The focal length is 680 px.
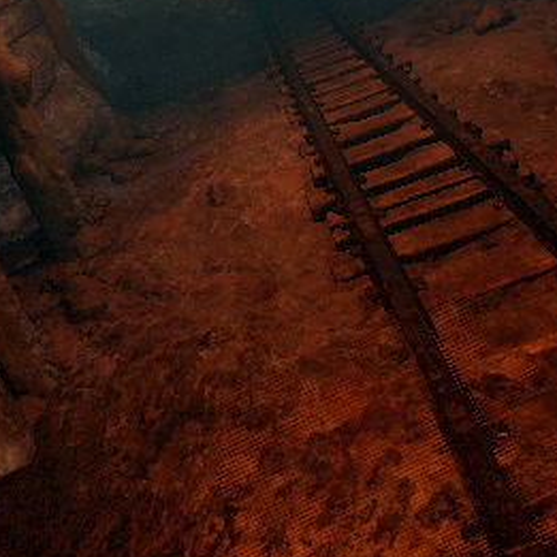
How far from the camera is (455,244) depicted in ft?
10.4

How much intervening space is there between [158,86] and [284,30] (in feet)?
5.57

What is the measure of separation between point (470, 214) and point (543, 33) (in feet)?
7.79

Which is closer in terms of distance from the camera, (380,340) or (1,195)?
(380,340)

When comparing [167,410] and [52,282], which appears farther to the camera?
[52,282]

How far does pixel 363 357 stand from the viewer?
2627 mm

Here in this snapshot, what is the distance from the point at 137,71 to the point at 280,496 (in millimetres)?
7297

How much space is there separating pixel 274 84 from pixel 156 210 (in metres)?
2.38

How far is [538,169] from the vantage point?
351cm

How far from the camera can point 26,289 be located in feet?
15.2

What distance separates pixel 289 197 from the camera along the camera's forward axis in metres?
4.26

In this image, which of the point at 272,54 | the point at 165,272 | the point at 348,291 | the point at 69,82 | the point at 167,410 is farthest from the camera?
the point at 272,54

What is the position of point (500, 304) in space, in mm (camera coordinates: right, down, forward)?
(858, 75, 2712)

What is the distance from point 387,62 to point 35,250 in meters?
3.03

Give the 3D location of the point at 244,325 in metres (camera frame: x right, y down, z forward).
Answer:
(-0.15, 0.18, 3.13)

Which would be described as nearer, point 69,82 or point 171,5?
point 69,82

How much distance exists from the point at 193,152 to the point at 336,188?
6.20ft

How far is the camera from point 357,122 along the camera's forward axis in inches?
184

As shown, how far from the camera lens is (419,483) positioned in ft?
6.95

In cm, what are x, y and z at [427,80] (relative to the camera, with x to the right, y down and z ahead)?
(112, -150, 492)

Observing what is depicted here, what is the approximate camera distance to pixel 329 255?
3641 millimetres

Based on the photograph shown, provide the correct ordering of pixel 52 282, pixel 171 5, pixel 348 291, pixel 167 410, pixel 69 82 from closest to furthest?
pixel 167 410 → pixel 348 291 → pixel 52 282 → pixel 69 82 → pixel 171 5

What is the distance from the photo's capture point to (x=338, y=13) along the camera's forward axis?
730cm
